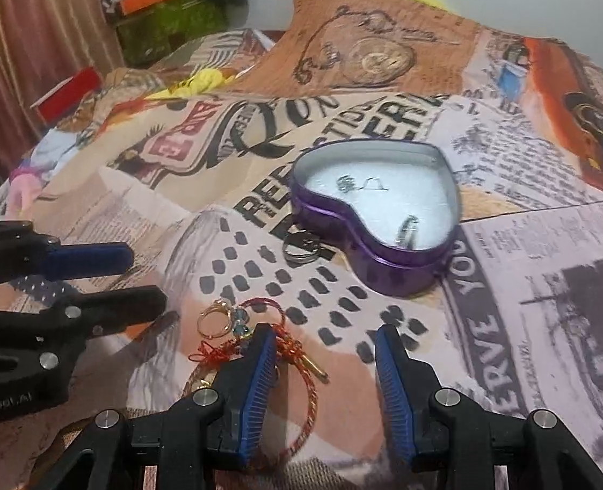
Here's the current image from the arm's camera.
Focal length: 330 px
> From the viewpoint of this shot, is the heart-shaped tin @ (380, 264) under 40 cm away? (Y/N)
Y.
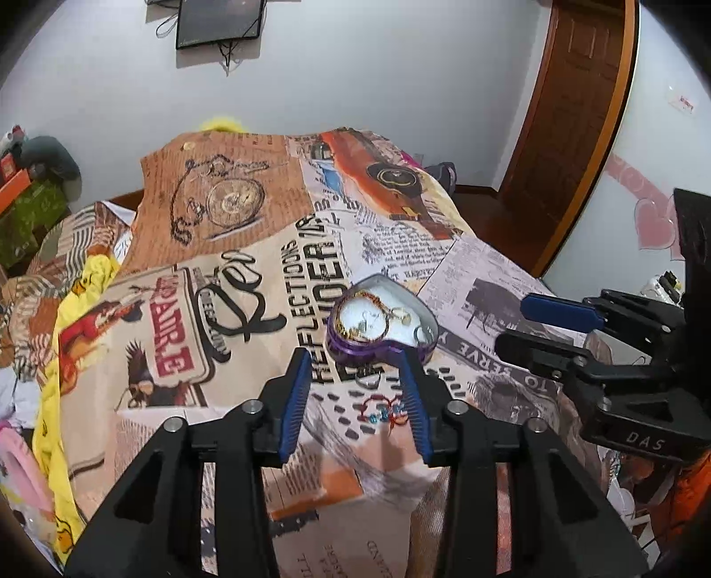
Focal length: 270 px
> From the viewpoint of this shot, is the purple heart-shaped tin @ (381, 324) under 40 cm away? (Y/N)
Y.
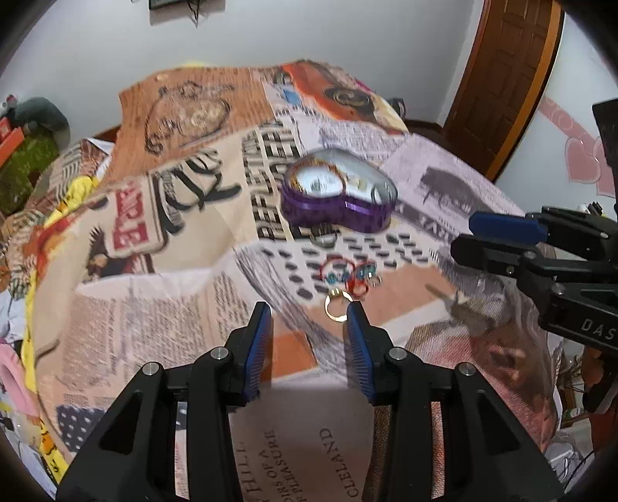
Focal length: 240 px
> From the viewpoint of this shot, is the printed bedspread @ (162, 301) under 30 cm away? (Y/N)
Y.
